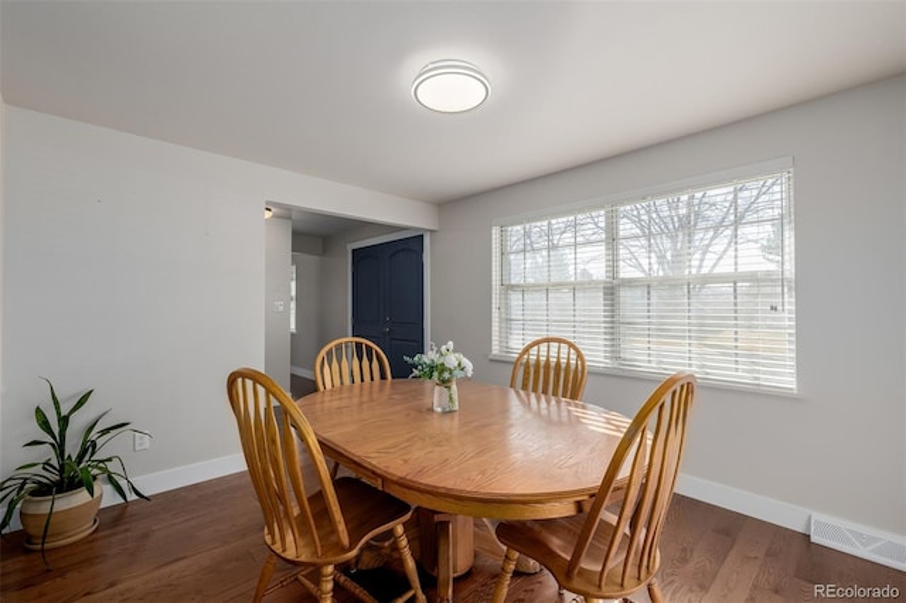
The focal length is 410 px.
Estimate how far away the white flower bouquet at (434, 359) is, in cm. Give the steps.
Edges: (410, 375), (470, 361)
True size ≈ 28.1 cm
Apparent size = √((470 − 410)² + (375 − 361)²) = 62 px
Distance = focal length × true size / apparent size = 410 × 28.1 / 62 = 185.8 cm
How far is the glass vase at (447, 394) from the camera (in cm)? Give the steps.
Edges: (445, 383), (445, 413)
True size ≈ 13.6 cm
Apparent size = 413 − 383 = 30 px
Distance = focal length × true size / apparent size = 410 × 13.6 / 30 = 185.9 cm
